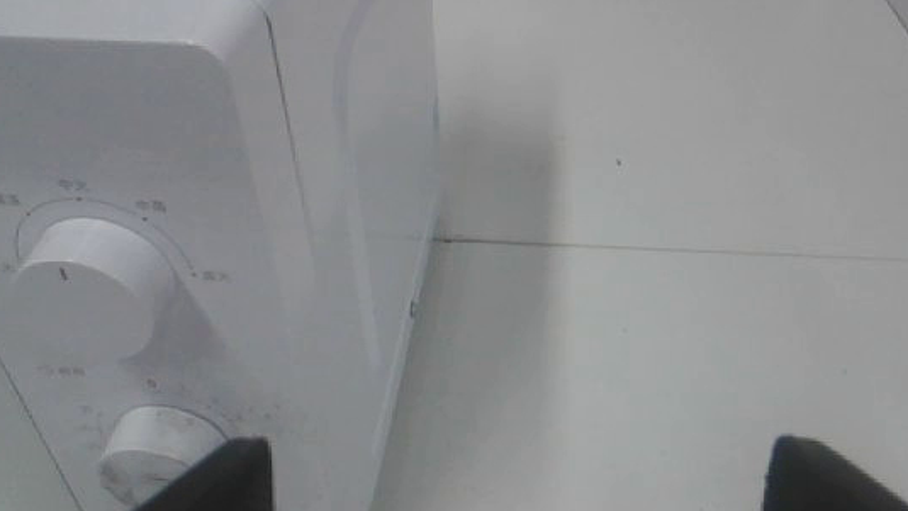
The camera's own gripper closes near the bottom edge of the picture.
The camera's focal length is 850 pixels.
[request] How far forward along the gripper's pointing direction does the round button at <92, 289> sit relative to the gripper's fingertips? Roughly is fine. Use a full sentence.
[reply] In the gripper's forward direction, the gap from the tips to the round button at <92, 289> measures 11 cm.
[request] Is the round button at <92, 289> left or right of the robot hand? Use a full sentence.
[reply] To grasp the round button at <92, 289>, the jaws have to slide left.
